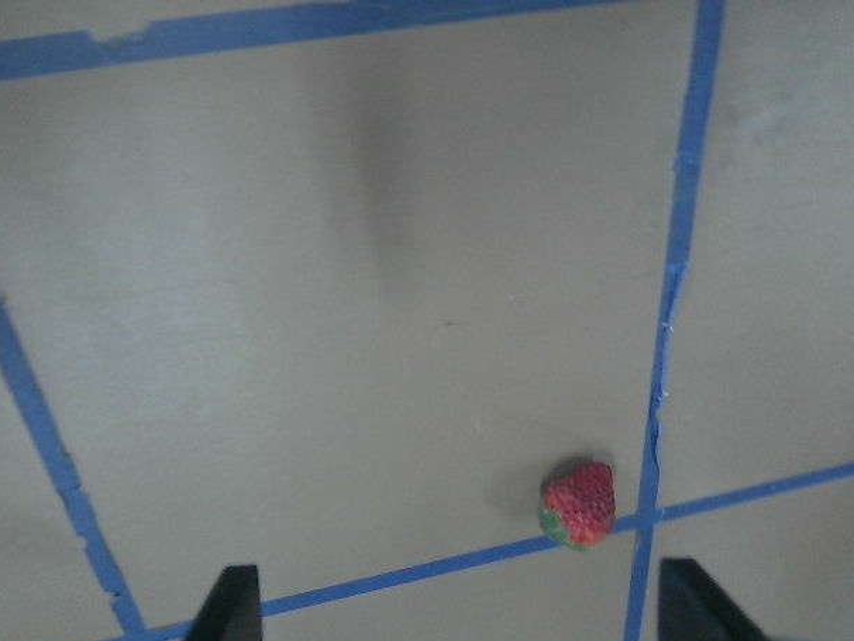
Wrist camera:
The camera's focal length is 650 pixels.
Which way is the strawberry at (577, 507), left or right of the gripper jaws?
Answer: Should be right.
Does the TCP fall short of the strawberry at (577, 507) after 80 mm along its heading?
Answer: yes
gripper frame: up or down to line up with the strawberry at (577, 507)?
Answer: Shift down.
